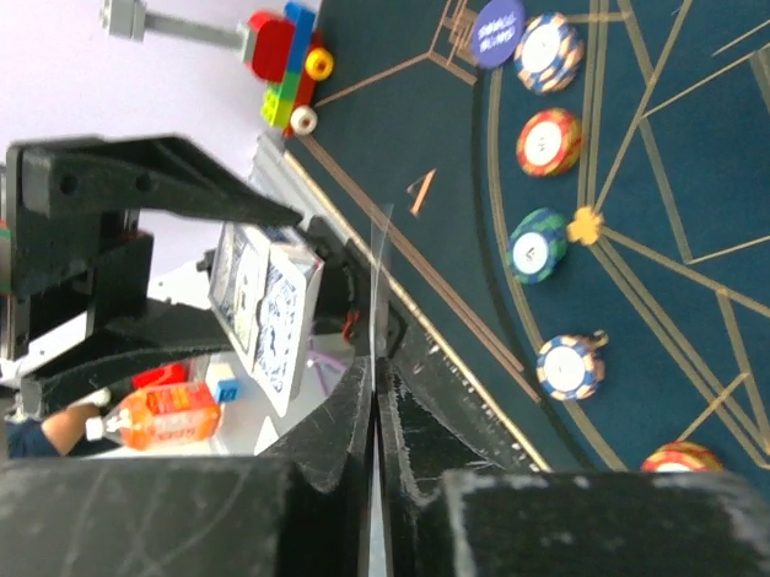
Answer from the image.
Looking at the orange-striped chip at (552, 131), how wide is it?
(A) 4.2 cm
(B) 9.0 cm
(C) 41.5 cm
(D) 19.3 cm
(A)
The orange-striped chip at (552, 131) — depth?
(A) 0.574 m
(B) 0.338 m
(B)
